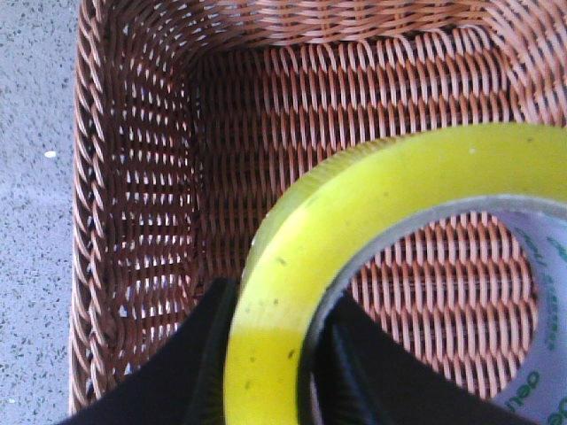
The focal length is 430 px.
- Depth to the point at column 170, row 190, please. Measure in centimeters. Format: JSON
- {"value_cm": 23.7}
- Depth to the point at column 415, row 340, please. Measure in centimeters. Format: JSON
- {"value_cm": 22.8}
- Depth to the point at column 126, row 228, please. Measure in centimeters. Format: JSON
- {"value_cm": 20.8}
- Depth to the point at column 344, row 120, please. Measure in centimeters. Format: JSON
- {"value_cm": 24.5}
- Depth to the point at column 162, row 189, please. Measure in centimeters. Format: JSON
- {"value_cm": 23.3}
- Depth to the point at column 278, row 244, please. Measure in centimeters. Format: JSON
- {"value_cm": 8.1}
